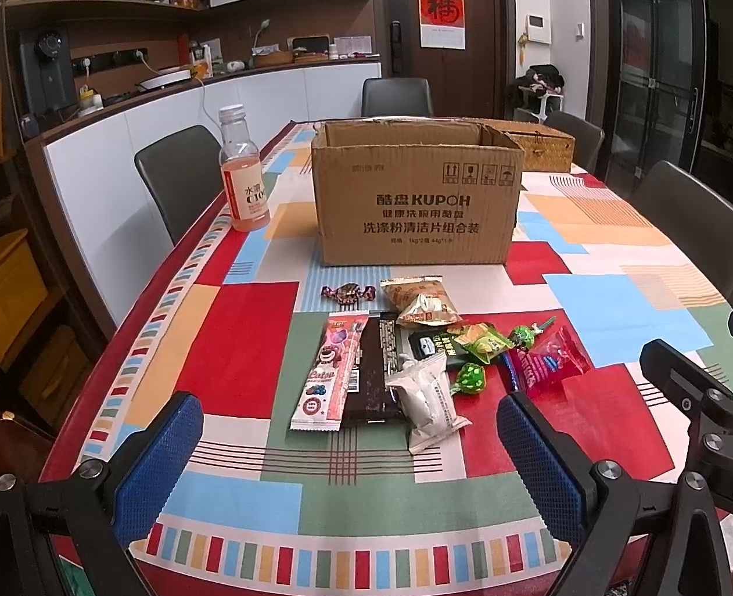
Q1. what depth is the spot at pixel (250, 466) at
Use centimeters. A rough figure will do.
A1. Somewhere near 24 centimeters.

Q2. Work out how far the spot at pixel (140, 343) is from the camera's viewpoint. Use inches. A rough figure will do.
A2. It's about 13 inches away.

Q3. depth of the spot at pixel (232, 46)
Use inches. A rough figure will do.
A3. I'd estimate 74 inches.

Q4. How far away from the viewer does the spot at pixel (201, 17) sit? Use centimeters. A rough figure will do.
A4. Approximately 169 centimeters.

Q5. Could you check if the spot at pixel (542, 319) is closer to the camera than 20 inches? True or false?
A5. true

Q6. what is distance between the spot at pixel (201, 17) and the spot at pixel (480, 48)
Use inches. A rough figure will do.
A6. 79 inches or so.

